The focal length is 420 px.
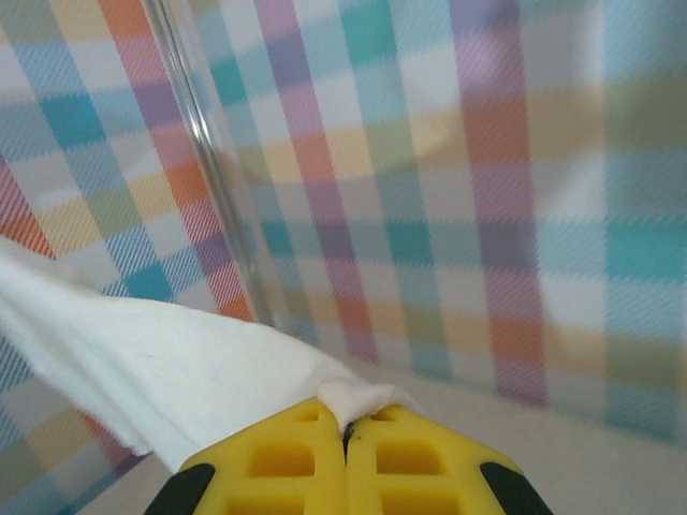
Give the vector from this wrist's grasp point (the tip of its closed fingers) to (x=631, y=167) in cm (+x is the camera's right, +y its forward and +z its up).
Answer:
(35.8, 41.9, 14.7)

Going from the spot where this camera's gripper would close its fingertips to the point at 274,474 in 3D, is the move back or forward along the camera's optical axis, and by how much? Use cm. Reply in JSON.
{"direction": "back", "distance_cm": 2.0}

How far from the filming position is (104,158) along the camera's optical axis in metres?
0.81

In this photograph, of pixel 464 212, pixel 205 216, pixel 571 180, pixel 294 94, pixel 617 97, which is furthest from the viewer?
pixel 205 216

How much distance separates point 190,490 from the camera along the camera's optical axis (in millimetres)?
57

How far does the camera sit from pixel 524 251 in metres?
0.64

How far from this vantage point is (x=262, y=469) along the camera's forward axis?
0.07 metres

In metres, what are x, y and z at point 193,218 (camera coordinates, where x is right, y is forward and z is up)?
(-0.332, 0.967, 0.094)

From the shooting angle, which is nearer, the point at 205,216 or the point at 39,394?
the point at 39,394

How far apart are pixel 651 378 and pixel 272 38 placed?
81.6cm

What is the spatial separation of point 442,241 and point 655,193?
0.985ft

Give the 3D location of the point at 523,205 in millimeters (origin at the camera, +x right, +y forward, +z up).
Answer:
(269, 611, 78)

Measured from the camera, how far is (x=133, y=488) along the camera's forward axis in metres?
0.77

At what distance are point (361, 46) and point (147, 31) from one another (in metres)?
0.50

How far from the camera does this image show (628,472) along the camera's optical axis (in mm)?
582

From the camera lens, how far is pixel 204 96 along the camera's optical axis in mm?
920

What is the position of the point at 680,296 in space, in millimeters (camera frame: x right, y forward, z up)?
(442, 540, -49)

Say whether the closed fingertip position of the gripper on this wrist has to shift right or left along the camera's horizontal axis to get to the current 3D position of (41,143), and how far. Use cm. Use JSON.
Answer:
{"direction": "left", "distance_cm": 51.8}

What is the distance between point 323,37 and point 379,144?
0.638 feet

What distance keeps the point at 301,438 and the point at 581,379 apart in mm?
736

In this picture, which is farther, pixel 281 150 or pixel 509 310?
pixel 281 150

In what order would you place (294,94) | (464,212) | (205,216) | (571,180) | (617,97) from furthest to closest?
(205,216)
(294,94)
(464,212)
(571,180)
(617,97)

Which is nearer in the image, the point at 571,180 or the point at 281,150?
the point at 571,180

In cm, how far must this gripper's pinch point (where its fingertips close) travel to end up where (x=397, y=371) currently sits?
84.7

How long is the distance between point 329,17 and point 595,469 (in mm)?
786

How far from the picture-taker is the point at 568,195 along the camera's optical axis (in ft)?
1.86

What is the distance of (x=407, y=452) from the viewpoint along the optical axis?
7.1cm
